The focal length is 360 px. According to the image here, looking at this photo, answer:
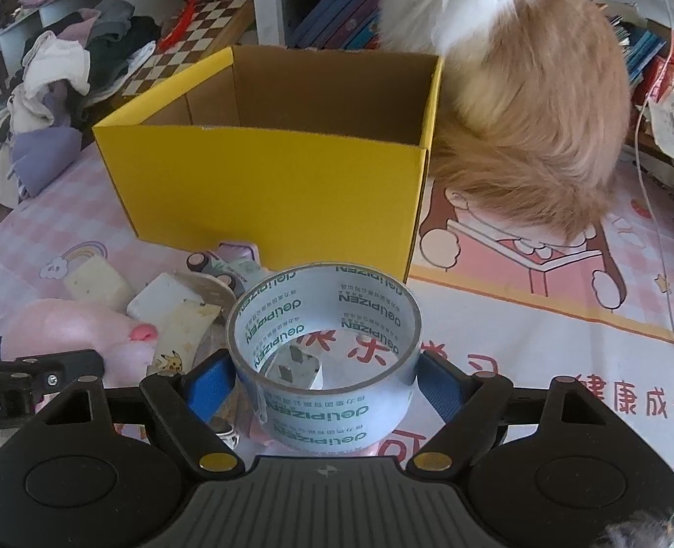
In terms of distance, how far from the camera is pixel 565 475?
47 mm

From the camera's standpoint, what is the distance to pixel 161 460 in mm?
53

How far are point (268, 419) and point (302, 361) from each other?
0.058m

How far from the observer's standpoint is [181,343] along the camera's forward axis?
147 mm

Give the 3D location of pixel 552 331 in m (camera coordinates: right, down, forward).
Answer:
(0.156, 0.042, 0.229)

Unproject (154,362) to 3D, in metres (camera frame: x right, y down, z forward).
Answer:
(-0.079, 0.039, 0.143)

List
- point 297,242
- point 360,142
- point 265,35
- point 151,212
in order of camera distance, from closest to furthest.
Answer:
point 360,142, point 297,242, point 151,212, point 265,35

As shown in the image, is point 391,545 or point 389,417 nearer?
point 391,545

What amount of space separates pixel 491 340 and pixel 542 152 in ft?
0.611

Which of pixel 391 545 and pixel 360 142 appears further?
pixel 360 142

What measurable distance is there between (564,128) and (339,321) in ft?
0.879

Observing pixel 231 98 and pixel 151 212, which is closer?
pixel 151 212

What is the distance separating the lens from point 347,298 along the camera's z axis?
168 millimetres

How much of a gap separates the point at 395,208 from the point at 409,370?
10.1 centimetres

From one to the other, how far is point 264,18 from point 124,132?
399 mm

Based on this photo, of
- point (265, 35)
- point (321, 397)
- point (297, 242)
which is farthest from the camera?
point (265, 35)

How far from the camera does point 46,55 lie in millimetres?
365

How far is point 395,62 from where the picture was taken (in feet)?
1.017

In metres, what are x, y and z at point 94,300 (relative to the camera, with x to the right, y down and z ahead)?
(-0.169, 0.019, 0.214)

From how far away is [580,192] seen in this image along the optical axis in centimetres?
29.7

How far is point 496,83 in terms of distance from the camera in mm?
282

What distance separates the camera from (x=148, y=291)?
0.728 feet

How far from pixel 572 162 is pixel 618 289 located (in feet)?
0.403
